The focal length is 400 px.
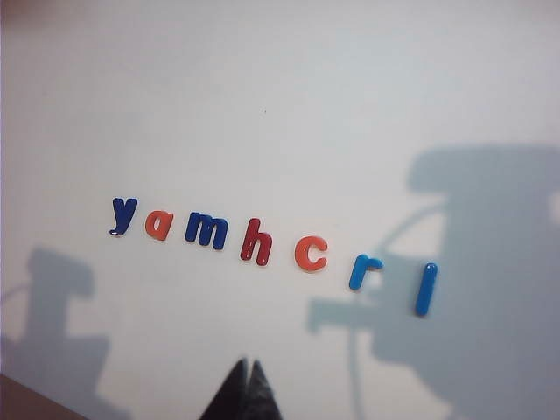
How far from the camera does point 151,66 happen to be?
13.77 inches

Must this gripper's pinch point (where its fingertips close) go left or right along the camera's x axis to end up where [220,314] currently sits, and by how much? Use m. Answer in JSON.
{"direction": "left", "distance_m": 0.039}

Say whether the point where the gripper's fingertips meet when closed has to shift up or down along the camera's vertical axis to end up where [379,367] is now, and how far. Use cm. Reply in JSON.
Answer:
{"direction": "down", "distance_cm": 6.2}

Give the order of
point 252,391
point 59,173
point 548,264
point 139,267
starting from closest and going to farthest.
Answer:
1. point 252,391
2. point 548,264
3. point 139,267
4. point 59,173

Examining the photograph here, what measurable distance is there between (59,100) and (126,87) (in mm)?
86

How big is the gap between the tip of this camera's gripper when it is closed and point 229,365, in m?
0.213

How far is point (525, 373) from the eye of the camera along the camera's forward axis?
8.65 inches

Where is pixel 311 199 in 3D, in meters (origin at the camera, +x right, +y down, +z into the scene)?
(0.018, -0.006, 0.279)

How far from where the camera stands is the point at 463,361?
232 millimetres

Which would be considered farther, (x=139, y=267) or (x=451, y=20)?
(x=139, y=267)

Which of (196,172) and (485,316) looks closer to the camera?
(485,316)

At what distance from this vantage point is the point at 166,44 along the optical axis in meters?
0.346

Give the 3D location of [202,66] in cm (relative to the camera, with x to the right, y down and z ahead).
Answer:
(-6.8, -11.7, 32.8)

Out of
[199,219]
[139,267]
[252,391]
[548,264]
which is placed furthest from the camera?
[139,267]

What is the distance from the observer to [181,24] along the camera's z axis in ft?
1.120

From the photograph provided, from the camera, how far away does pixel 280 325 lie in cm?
27.9

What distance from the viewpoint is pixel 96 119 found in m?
0.370

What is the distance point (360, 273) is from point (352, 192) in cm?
5.4

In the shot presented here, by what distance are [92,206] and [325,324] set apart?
23.7 cm

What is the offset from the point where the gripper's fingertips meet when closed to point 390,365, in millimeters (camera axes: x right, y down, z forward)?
(74, 60, 152)

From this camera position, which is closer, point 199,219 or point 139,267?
point 199,219

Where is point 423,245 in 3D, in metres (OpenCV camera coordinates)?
(0.086, 0.023, 0.247)

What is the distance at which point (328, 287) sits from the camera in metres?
0.268

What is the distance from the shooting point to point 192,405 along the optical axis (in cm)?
30.1

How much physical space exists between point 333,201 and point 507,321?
0.124 m

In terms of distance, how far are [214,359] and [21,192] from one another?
0.888ft

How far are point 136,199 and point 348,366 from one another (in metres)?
0.217
